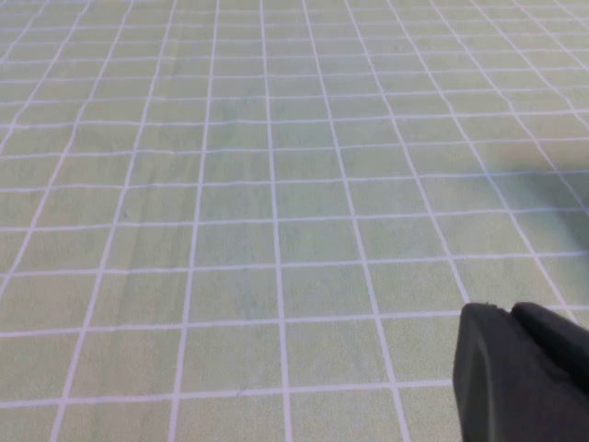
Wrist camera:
Prompt: Distance of pixel (57, 293) from camera < 40 cm?
(A) No
(B) Yes
Response: (B)

Prompt: How far into the scene is pixel (187, 196), counting from the camera?
(A) 69.2 cm
(B) 35.6 cm
Response: (B)

Prompt: Depth-wise, how much farther is pixel (365, 47) than pixel (271, 279)?
(A) 6.6 cm
(B) 15.3 cm
(C) 23.4 cm
(D) 10.1 cm
Response: (C)

